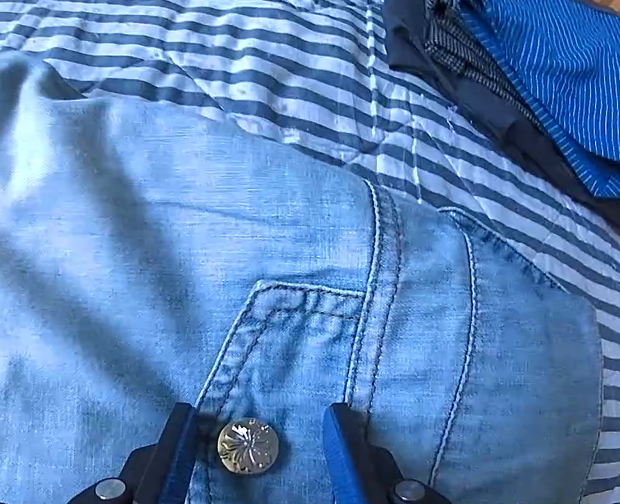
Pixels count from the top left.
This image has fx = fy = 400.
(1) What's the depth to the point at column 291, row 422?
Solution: About 4.5 in.
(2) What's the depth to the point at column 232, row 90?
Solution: About 7.5 in.
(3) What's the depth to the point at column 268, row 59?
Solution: About 8.1 in.
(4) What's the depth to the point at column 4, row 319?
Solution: About 3.7 in.
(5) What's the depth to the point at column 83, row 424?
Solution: About 3.6 in.
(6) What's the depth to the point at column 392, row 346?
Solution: About 4.9 in.
